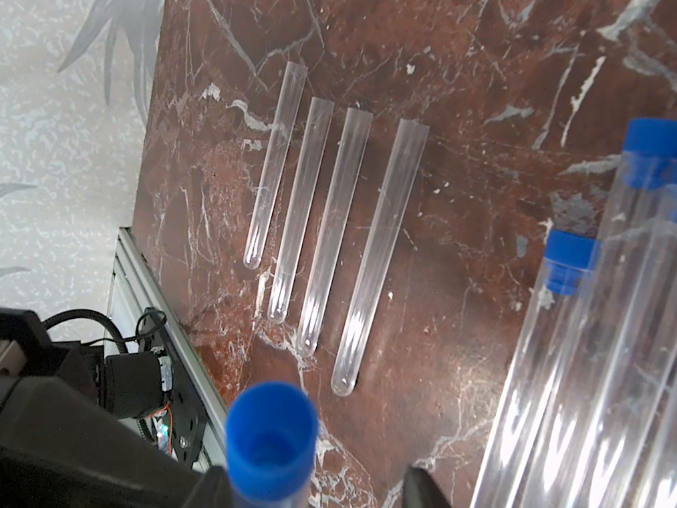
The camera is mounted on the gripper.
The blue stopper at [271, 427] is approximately 1.5 cm in width.
